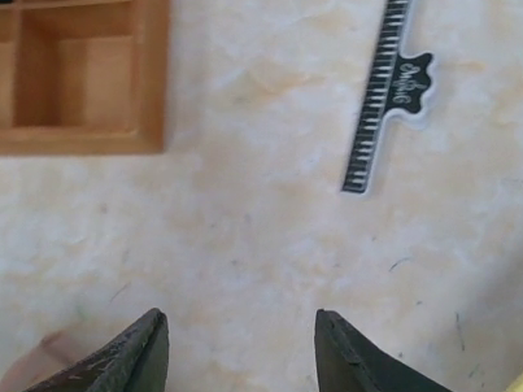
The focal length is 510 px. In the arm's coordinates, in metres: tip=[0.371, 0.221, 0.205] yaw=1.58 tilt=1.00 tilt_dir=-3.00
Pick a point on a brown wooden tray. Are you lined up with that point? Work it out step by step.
Brown wooden tray: pixel (59, 70)
Where the gripper would land if it went straight down: (302, 314)
Offset right in the image: about -0.176 m
Offset up in the image: about 0.175 m
Image right, in the arm's axes = (cos(yaw), sin(yaw)) = (cos(1.58), sin(1.58)) = (-0.009, 1.000)
Image up, in the arm's axes = (-sin(yaw), cos(yaw)) = (-1.000, -0.009)
Move = offset right * image right + offset up * image up = -0.176 * (-0.009, 1.000) + 0.175 * (-1.000, -0.009) = (-0.173, -0.178) m
Target = tip + move = (0.371, 0.221) + (-0.173, -0.178) = (0.198, 0.043) m
Distance to move = sqrt((-0.173)^2 + (-0.178)^2) = 0.248 m
Lined up (within 0.02 m)? 0.248 >= 0.02, so no
